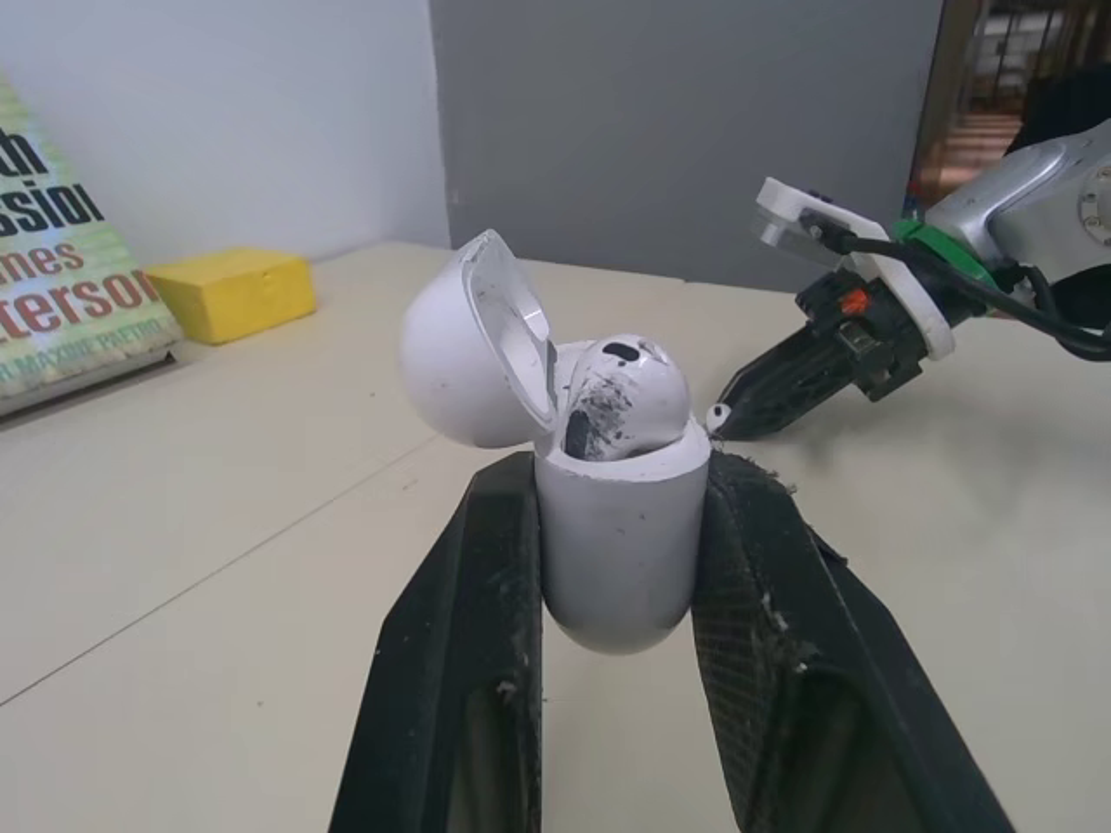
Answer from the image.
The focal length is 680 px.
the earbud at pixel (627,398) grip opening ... 1.3 centimeters
